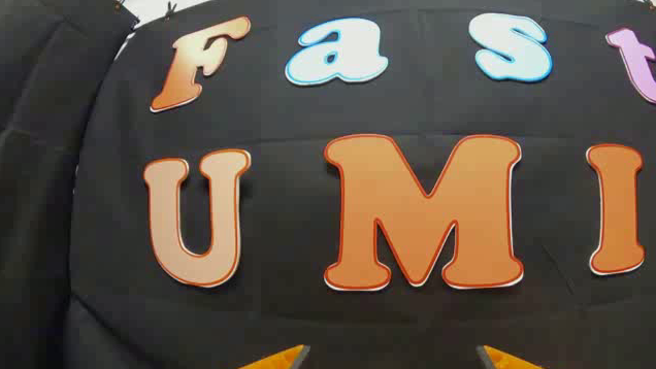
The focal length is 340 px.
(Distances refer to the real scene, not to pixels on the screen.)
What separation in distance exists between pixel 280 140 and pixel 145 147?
39.7 cm

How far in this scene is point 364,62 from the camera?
2.230ft

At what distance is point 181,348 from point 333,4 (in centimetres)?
105.0

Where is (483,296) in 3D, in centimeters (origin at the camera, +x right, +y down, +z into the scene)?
(28.8, 24.0, 53.8)

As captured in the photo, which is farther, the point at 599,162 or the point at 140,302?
the point at 140,302

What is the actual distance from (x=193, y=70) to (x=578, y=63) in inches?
38.08

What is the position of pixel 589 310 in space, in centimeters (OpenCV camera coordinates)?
(52.0, 28.8, 46.4)

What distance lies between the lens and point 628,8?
0.568 metres

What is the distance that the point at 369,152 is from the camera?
615mm

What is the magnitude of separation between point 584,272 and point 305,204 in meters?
0.584

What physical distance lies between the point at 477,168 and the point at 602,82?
0.436 metres

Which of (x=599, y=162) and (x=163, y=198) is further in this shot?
(x=163, y=198)

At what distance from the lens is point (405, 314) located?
0.564 m

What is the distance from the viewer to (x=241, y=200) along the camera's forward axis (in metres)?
0.673

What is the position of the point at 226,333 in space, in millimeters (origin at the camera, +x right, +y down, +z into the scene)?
(-245, 369, 652)

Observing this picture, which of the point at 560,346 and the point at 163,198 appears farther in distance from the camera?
the point at 163,198

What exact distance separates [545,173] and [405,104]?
1.044ft

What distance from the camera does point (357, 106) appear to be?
2.160 ft

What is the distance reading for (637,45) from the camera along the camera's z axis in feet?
1.742

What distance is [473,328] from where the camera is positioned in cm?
53.3

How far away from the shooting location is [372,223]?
591 mm
